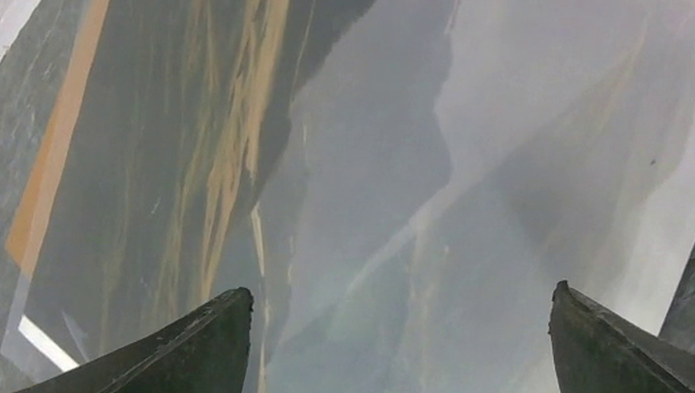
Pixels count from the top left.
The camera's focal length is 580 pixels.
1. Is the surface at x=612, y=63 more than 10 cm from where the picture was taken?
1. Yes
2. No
1.
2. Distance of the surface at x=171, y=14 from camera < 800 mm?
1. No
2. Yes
2.
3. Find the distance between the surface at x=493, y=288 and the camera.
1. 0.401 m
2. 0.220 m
2.
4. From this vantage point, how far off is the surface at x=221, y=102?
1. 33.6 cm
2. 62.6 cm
1.
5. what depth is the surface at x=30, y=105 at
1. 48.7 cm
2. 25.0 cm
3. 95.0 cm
1.
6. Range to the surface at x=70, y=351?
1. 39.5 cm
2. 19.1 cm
1.
